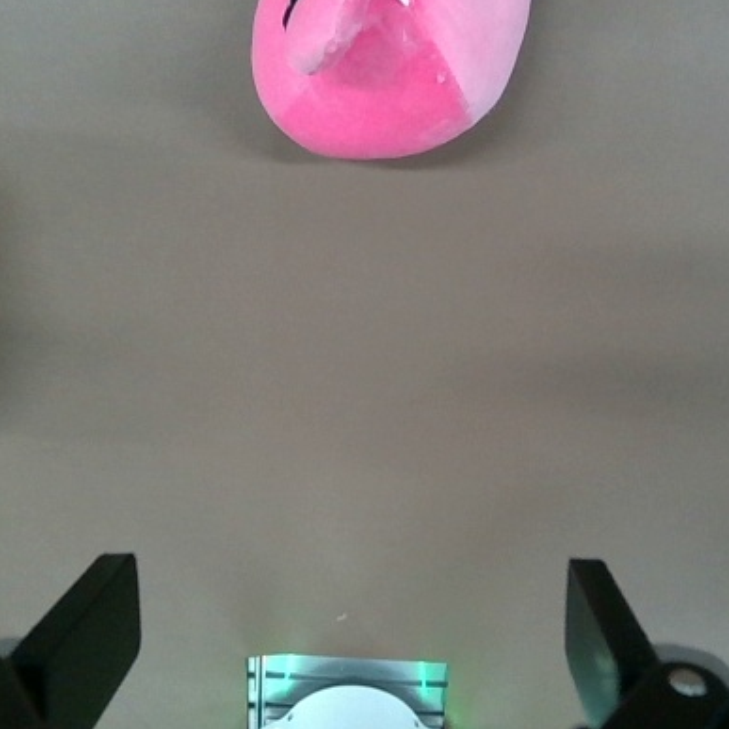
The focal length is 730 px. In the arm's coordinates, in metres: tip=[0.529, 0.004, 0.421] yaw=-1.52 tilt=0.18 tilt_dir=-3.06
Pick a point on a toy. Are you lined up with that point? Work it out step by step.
Toy: at (392, 12)
Going straight down, the gripper lands at: (385, 231)
Gap right in the image ≈ 0.008 m
Gap up in the image ≈ 0.144 m
Image right, in the arm's axes = (cos(yaw), sin(yaw)) = (cos(-1.52), sin(-1.52)) = (0.051, -0.999)
Image up, in the arm's axes = (-sin(yaw), cos(yaw)) = (0.999, 0.051)
Move = gap right × image right + gap up × image up = 0.008 × (0.051, -0.999) + 0.144 × (0.999, 0.051) = (0.144, -0.001) m
New position = tip + move = (0.529, 0.004) + (0.144, -0.001) = (0.673, 0.003) m
Length of the move = √(0.144² + (-0.001)²) = 0.144 m
Lined up (within 0.02 m)? 0.144 ≥ 0.02, so no
